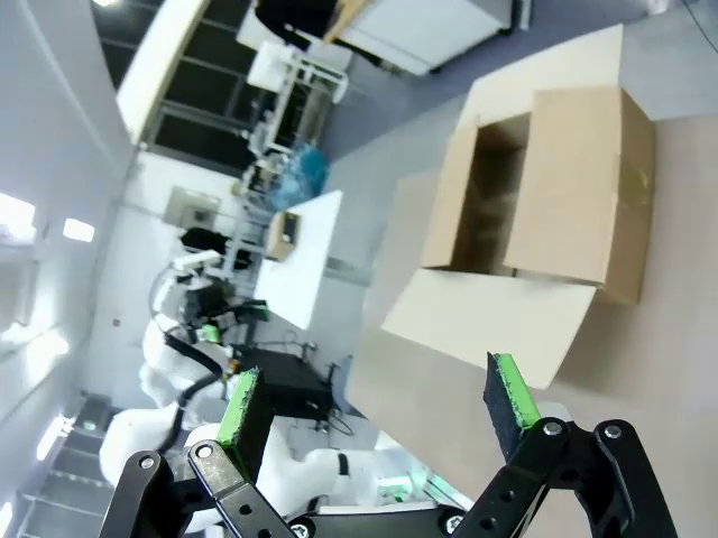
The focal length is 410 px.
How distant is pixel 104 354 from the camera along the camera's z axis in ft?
14.775

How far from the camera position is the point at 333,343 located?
3116 millimetres

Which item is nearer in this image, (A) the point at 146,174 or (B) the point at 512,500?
(B) the point at 512,500

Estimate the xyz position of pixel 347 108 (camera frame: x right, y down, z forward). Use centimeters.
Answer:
(-14.1, -188.7, 427.1)

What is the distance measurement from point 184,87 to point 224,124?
77.2 centimetres

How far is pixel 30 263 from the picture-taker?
2.529 m

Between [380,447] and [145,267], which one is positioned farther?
[145,267]

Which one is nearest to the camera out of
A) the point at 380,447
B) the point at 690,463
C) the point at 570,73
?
the point at 690,463

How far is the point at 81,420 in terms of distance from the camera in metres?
3.782

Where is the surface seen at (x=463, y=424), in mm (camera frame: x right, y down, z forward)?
(173, 243, 634)

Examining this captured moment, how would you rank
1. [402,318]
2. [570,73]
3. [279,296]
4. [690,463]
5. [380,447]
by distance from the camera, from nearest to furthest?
1. [690,463]
2. [570,73]
3. [402,318]
4. [380,447]
5. [279,296]

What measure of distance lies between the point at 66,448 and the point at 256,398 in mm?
4729

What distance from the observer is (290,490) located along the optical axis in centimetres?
73.1

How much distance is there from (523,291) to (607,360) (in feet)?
0.470

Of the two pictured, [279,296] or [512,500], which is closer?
[512,500]

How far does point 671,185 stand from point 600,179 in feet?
0.421

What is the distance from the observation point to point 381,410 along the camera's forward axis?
2.823 feet

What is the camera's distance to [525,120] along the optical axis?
0.551m

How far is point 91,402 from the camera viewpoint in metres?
4.176

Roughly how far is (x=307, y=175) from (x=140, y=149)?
2458 millimetres

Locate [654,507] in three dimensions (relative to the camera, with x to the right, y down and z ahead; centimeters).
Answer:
(6.4, 5.0, 6.2)

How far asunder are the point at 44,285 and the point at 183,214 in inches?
86.87

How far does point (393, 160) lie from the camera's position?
9.750 feet
